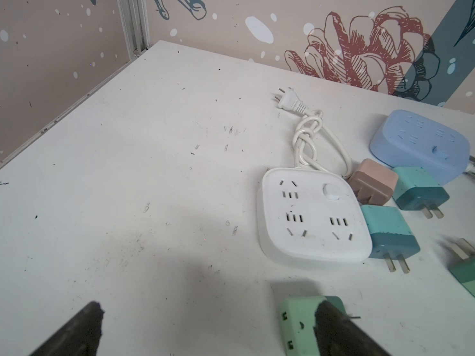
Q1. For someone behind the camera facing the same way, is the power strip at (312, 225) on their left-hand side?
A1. no

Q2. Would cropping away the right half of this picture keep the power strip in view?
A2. no

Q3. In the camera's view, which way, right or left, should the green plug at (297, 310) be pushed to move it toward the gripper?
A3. left

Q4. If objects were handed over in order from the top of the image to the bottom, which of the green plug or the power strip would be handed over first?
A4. the power strip

